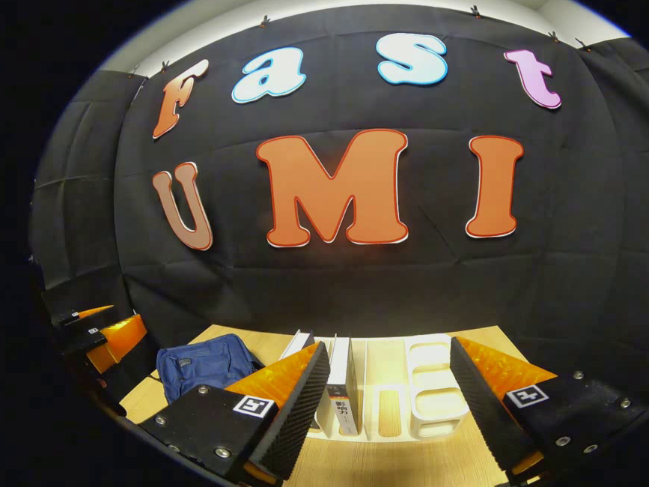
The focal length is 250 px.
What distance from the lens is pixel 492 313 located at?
0.61 meters

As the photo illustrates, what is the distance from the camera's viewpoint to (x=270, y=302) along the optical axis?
2.305ft

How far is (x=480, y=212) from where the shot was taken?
19.93 inches

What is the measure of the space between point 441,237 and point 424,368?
359 mm

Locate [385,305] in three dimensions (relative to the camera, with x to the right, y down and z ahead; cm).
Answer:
(16.5, 19.8, 64.1)

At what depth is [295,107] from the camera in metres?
0.50

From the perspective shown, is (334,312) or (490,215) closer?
(490,215)

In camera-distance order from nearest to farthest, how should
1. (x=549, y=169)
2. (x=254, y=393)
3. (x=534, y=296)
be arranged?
(x=254, y=393) < (x=549, y=169) < (x=534, y=296)

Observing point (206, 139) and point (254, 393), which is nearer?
point (254, 393)

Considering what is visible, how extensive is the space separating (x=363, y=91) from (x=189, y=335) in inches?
39.72

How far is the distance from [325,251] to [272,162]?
0.920ft

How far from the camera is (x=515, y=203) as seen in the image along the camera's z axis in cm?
48.4

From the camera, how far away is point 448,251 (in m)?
0.56

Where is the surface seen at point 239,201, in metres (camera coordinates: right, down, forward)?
(-0.226, -0.121, 0.592)

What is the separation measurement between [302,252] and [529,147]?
0.71 metres

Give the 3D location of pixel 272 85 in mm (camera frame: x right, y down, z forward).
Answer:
(-165, -461, 493)

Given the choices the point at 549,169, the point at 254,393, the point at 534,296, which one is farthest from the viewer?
the point at 534,296

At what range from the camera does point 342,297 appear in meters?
0.65

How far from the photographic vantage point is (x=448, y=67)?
0.41 meters

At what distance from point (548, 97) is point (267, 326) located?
125.6cm

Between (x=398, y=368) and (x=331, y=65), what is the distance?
2.839 ft

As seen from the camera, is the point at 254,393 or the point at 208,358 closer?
the point at 254,393

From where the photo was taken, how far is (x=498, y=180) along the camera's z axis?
47.1 cm
